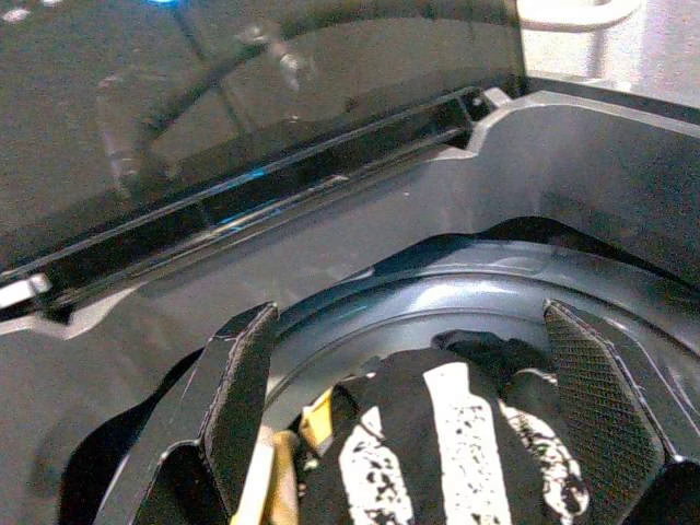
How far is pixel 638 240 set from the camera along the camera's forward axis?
29.9cm

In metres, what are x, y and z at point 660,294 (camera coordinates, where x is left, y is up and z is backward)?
(-0.225, -0.024, -0.325)

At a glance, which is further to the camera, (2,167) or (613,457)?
(2,167)

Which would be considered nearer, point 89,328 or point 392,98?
point 89,328

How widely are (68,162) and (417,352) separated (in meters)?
0.27

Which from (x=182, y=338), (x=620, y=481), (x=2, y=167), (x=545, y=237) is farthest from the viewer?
(x=545, y=237)

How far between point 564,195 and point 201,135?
26.0 centimetres

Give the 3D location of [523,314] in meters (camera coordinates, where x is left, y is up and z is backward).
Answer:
(-0.149, -0.046, -0.390)

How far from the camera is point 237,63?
0.905ft

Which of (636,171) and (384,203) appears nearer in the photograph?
(636,171)

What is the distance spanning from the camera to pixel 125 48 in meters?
0.25

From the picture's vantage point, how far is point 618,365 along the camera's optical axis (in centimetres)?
7.7

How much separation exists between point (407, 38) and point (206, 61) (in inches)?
5.44

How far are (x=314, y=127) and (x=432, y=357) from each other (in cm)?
19.2

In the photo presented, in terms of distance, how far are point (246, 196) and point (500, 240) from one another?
0.22 metres

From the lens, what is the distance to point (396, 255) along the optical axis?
0.38m

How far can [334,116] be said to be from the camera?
1.039 feet

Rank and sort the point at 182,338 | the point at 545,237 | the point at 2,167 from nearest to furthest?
the point at 2,167
the point at 182,338
the point at 545,237

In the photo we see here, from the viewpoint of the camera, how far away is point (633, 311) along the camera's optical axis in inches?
13.17

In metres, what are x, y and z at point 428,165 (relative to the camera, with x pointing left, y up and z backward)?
(-0.055, 0.071, -0.331)

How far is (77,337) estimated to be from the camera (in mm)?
261

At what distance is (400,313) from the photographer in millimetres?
396

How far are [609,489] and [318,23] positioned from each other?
0.29 meters
